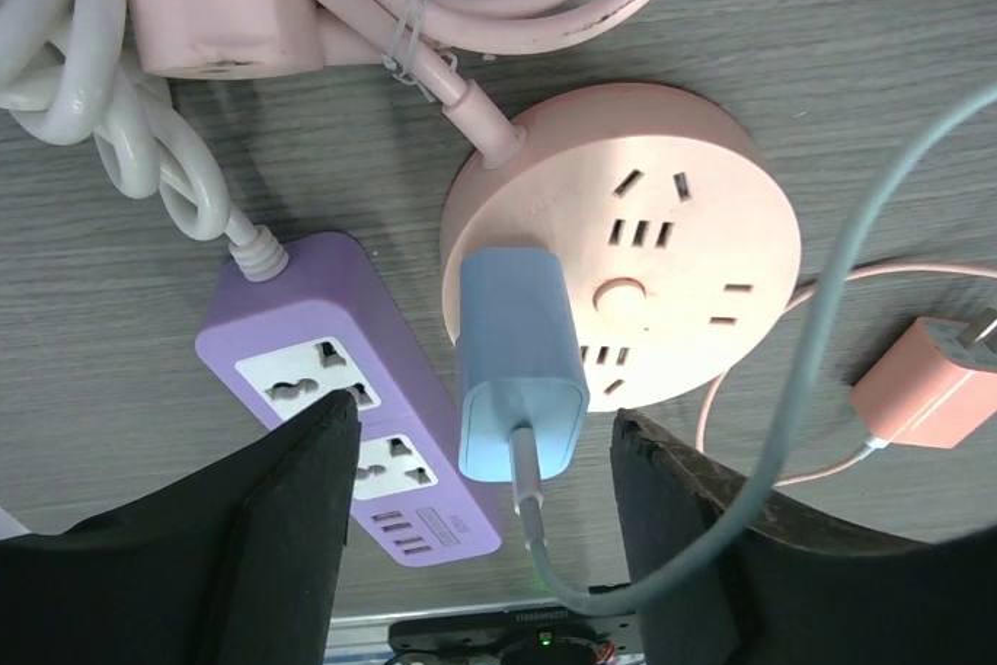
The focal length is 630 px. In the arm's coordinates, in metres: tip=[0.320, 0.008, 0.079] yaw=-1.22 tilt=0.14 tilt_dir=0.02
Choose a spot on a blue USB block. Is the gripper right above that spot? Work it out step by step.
Blue USB block: at (521, 364)
Going straight down, the gripper lands at: (484, 413)
Offset right in the picture ≈ 0.008 m
Offset up in the picture ≈ 0.022 m
Picture right, in the arm's axes = (cos(yaw), sin(yaw)) = (cos(-1.22), sin(-1.22)) = (0.344, -0.939)
Picture up, in the arm's axes = (-sin(yaw), cos(yaw)) = (0.939, 0.344)
Move = offset right × picture right + offset up × picture up = 0.008 × (0.344, -0.939) + 0.022 × (0.939, 0.344) = (0.023, 0.000) m
Goal = tip + move = (0.320, 0.008) + (0.023, 0.000) = (0.343, 0.008) m
Length of the move = √(0.023² + 0.000²) = 0.023 m
Lined up (within 0.02 m)? 0.023 ≥ 0.02, so no
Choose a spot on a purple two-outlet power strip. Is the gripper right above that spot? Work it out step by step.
Purple two-outlet power strip: at (306, 333)
Going straight down, the gripper lands at: (484, 413)
Offset right in the picture ≈ -0.050 m
Offset up in the picture ≈ -0.005 m (measured in the arm's xy plane; from this camera angle, the point appears above the landing spot)
Picture right, in the arm's axes = (cos(yaw), sin(yaw)) = (cos(-1.22), sin(-1.22)) = (0.344, -0.939)
Picture up, in the arm's axes = (-sin(yaw), cos(yaw)) = (0.939, 0.344)
Move = offset right × picture right + offset up × picture up = -0.050 × (0.344, -0.939) + (-0.005) × (0.939, 0.344) = (-0.022, 0.045) m
Goal = tip + move = (0.320, 0.008) + (-0.022, 0.045) = (0.298, 0.053) m
Length of the move = √((-0.022)² + 0.045²) = 0.050 m
Lined up (within 0.02 m)? 0.050 ≥ 0.02, so no
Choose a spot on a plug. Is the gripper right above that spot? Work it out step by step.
Plug: at (954, 370)
Going straight down, the gripper lands at: (484, 413)
Offset right in the picture ≈ 0.162 m
Offset up in the picture ≈ -0.037 m (measured in the arm's xy plane; from this camera angle, the point appears above the landing spot)
Picture right, in the arm's axes = (cos(yaw), sin(yaw)) = (cos(-1.22), sin(-1.22)) = (0.344, -0.939)
Picture up, in the arm's axes = (-sin(yaw), cos(yaw)) = (0.939, 0.344)
Move = offset right × picture right + offset up × picture up = 0.162 × (0.344, -0.939) + (-0.037) × (0.939, 0.344) = (0.021, -0.165) m
Goal = tip + move = (0.320, 0.008) + (0.021, -0.165) = (0.341, -0.157) m
Length of the move = √(0.021² + (-0.165)²) = 0.166 m
Lined up (within 0.02 m)? 0.166 ≥ 0.02, so no
